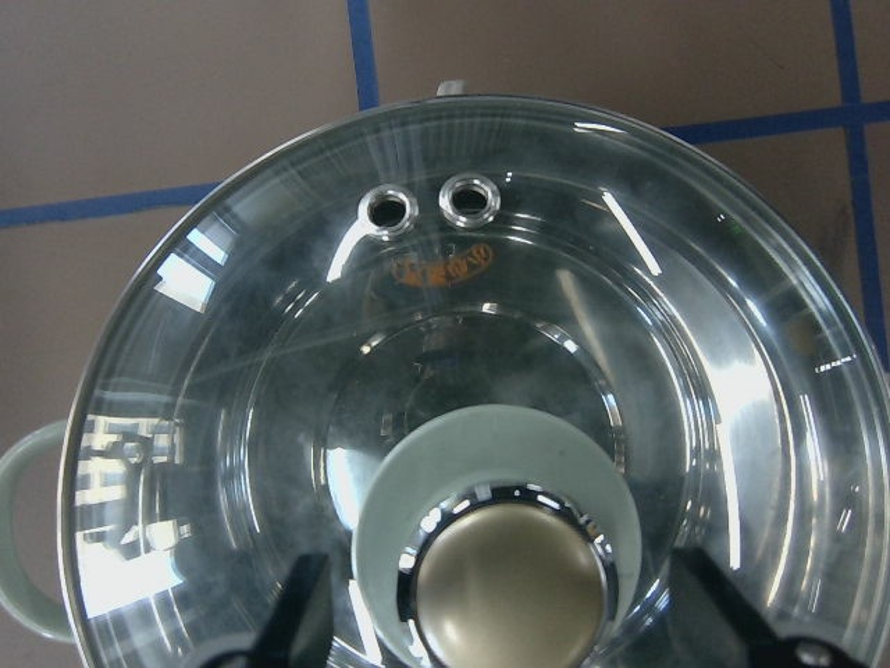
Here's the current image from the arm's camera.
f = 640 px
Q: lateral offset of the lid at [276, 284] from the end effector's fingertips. left 0.07 metres
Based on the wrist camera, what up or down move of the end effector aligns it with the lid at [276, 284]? up 0.07 metres
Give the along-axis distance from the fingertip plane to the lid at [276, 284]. 0.05 metres
